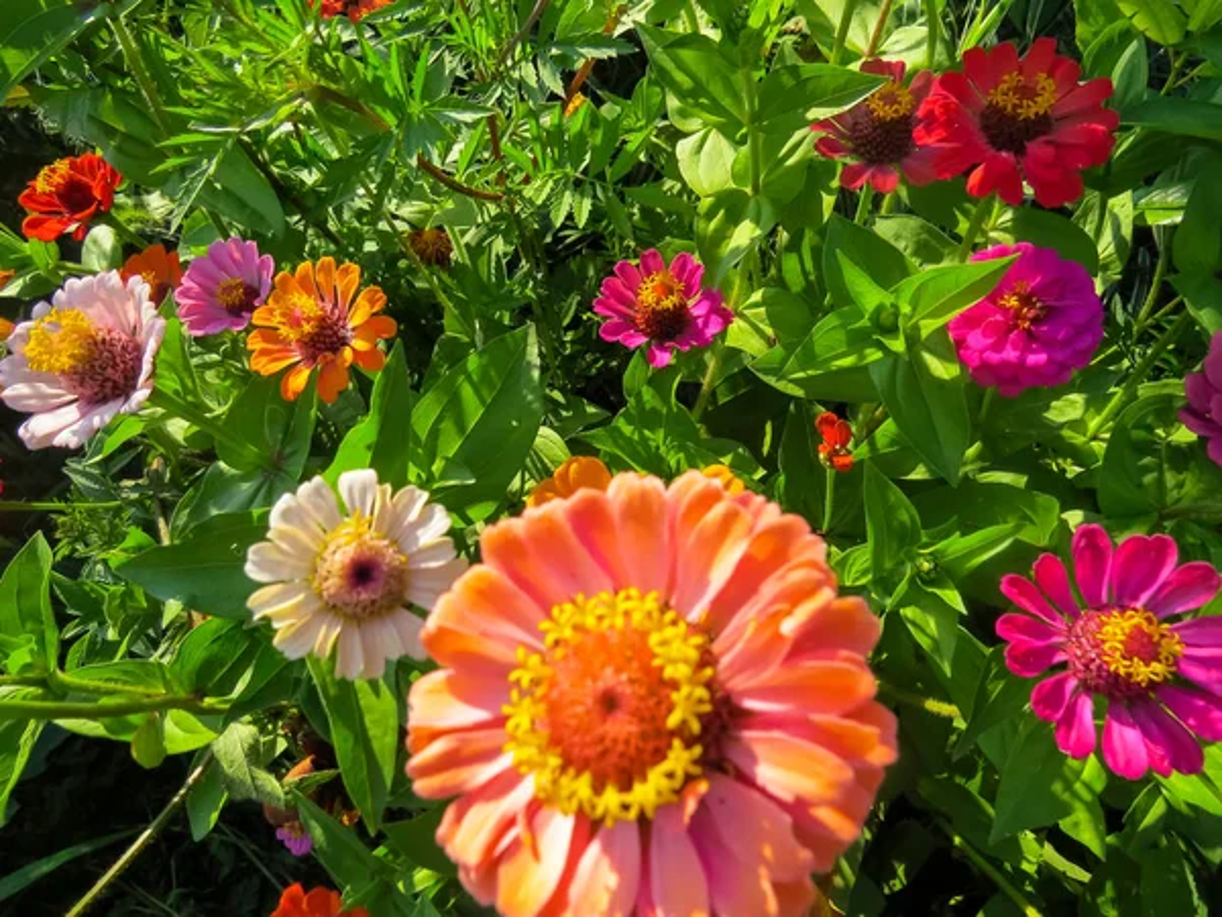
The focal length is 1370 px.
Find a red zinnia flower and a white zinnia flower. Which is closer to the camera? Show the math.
Red zinnia flower: pixel (1019, 123), depth ≈ 41.7 cm
White zinnia flower: pixel (353, 571), depth ≈ 35.8 cm
Depths: 35.8 < 41.7
Answer: white zinnia flower
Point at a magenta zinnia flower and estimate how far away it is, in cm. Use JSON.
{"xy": [1029, 322], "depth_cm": 40.9}
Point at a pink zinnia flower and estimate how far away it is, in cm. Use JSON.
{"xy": [1121, 651], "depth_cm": 36.5}
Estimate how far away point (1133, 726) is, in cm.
36.4
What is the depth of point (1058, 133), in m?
0.41
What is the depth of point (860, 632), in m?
0.29
